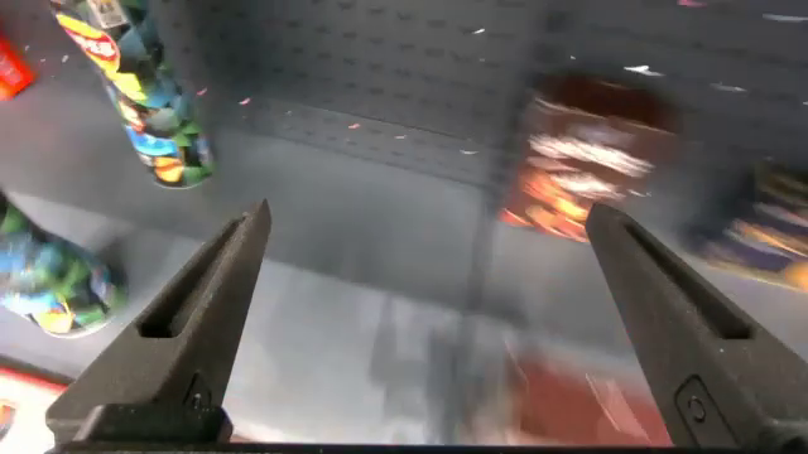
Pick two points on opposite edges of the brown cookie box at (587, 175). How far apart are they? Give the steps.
True span ~ 16.8 cm
Edge pixels: (572, 239), (611, 83)
Span in pixels = sqrt((611 - 572)**2 + (239 - 83)**2) = 161 px
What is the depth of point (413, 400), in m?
0.35
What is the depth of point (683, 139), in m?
0.39
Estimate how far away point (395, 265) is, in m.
0.43
